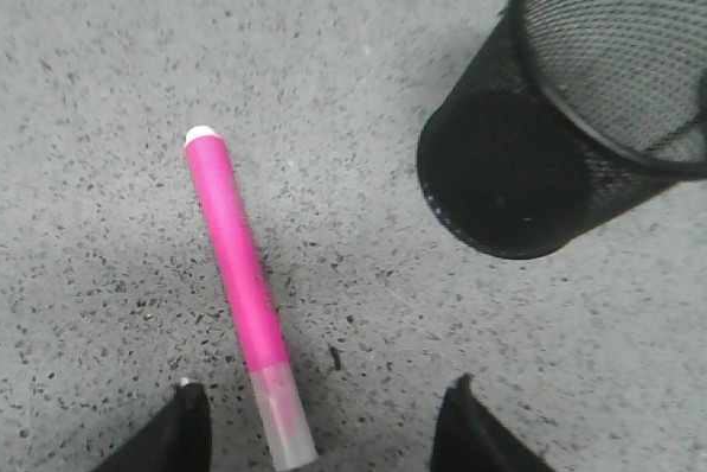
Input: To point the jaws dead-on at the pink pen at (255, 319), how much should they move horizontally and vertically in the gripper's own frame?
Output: 2.5cm left and 2.2cm down.
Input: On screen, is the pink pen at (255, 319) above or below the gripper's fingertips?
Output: Above.
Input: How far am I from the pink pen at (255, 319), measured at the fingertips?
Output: About 9.9cm.
